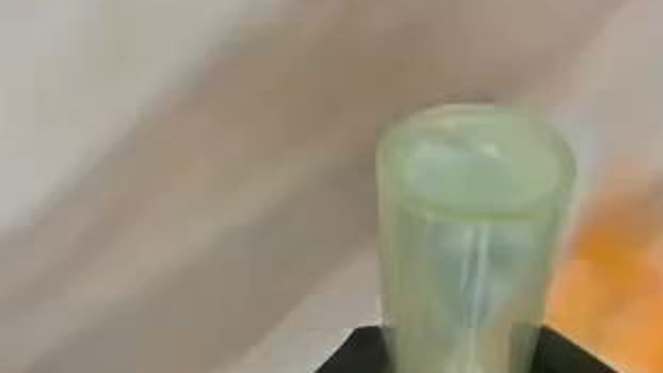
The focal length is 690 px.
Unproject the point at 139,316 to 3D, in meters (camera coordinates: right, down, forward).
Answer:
(-0.045, 0.031, 0.165)

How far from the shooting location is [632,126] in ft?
0.53

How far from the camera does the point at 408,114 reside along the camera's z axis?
15.4cm

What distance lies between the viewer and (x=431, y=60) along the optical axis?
5.94 inches

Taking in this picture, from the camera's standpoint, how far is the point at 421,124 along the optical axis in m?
0.15

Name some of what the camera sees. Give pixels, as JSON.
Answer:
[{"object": "pale yellow-green bottle", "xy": [465, 325]}]

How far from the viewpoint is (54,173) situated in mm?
152

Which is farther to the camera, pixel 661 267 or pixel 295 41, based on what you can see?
pixel 661 267

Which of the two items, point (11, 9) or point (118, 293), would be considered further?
point (118, 293)

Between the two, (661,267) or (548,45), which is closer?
(548,45)

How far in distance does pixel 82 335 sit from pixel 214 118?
6.2 centimetres

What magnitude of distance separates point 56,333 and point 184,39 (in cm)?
7.6

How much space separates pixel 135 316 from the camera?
165 mm

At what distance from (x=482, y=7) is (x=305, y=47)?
0.04m

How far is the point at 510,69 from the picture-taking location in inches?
6.02

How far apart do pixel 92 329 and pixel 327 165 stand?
0.07 metres

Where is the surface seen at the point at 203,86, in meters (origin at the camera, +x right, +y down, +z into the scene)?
(-0.026, -0.021, 0.148)

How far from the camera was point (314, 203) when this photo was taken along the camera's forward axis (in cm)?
15.9
